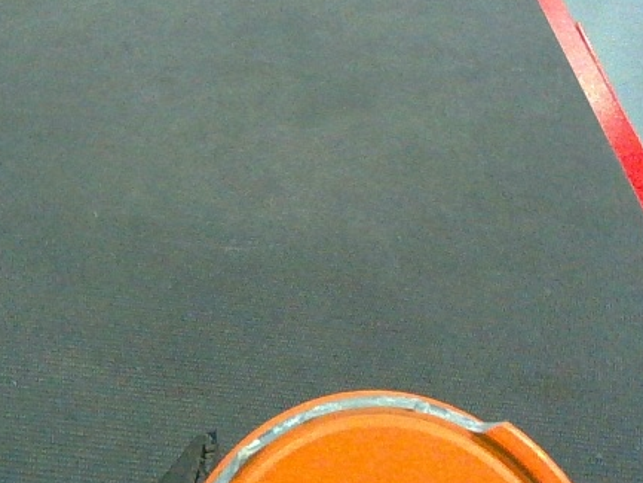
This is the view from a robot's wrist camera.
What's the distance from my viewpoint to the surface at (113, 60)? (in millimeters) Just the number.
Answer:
481
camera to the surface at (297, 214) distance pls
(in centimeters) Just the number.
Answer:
36.4
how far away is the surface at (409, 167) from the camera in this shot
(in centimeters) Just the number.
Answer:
41.7
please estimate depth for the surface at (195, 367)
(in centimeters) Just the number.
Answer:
27.6
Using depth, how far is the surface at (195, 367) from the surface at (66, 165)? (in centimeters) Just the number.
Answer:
18.0
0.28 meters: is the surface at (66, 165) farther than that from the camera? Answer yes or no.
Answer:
Yes.
